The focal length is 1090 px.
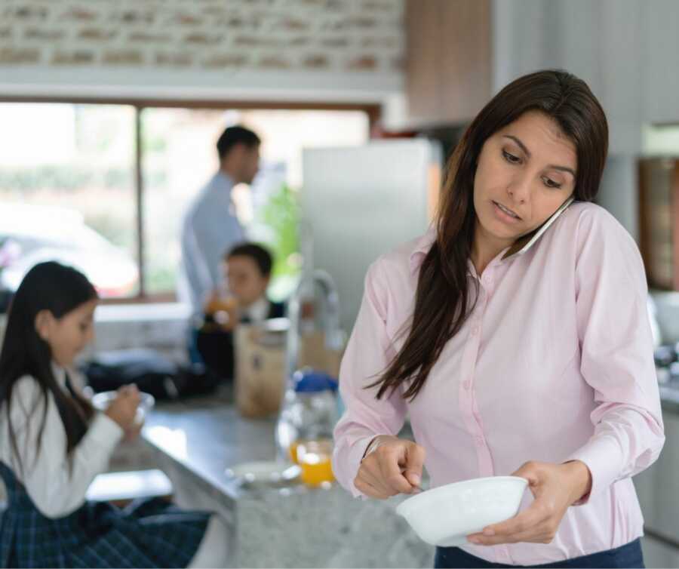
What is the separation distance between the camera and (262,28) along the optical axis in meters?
5.11

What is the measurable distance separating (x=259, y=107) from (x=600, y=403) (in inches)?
167

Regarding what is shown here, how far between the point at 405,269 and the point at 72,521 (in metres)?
1.21

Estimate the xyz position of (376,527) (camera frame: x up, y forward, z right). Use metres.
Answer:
(-0.54, 2.44, 0.08)

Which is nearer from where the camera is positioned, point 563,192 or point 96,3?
point 563,192

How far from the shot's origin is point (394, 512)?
2416 millimetres

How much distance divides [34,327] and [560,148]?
147cm

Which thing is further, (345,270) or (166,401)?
(345,270)

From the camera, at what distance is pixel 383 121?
5.56 metres

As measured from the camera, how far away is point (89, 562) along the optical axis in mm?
2400

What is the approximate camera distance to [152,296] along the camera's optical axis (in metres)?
5.36

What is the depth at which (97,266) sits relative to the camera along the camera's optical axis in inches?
209

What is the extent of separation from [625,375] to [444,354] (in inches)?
10.5

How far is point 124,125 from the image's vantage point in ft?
17.2

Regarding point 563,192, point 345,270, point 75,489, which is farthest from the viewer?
point 345,270

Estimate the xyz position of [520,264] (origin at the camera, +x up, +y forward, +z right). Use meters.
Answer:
(0.03, 1.50, 0.25)

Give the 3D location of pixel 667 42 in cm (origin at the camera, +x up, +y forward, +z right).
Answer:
(76, 345, 104)

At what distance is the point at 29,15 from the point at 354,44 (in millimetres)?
1528

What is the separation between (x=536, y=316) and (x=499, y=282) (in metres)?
0.10

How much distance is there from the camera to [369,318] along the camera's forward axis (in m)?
1.56

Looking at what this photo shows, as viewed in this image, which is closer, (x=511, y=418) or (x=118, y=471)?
(x=511, y=418)

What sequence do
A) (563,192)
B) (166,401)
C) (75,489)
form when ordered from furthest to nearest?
(166,401) > (75,489) > (563,192)

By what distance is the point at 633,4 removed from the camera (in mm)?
3635
